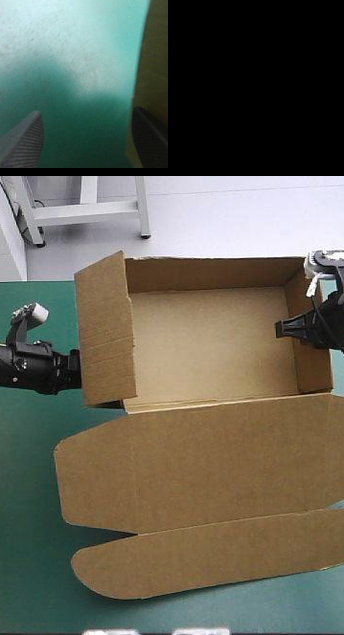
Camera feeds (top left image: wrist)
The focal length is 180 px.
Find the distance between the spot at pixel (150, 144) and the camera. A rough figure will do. 9 centimeters
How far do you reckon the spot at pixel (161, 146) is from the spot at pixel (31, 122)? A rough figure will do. 7 centimeters
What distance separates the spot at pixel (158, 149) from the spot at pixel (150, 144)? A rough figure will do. 1 centimeter
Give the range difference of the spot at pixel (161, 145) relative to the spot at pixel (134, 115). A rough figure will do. -3 centimeters
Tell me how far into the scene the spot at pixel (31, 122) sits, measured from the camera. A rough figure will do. 10 centimeters
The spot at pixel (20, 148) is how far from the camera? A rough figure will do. 8 centimeters
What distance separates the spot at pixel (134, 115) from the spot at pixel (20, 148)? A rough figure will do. 7 centimeters
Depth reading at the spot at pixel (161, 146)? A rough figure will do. 8 centimeters
